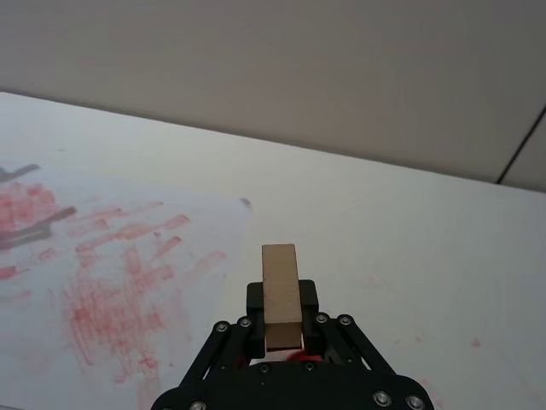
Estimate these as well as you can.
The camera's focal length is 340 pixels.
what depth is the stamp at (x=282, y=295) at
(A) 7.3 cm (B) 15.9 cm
(B)

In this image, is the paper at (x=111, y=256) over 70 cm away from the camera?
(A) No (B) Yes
(A)

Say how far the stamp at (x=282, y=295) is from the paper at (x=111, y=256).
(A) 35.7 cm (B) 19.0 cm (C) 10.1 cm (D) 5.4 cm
(B)

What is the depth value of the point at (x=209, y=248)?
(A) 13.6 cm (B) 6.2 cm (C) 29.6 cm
(C)

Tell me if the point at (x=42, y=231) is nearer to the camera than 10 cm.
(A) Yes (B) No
(B)

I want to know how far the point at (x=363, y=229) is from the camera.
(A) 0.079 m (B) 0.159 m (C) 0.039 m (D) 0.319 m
(D)

